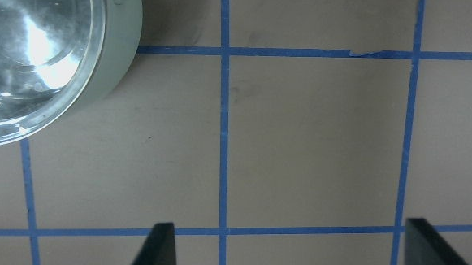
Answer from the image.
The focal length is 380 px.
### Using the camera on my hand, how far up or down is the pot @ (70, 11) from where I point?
11.7 cm up

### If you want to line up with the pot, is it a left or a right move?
Left

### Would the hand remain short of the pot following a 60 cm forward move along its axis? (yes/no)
No

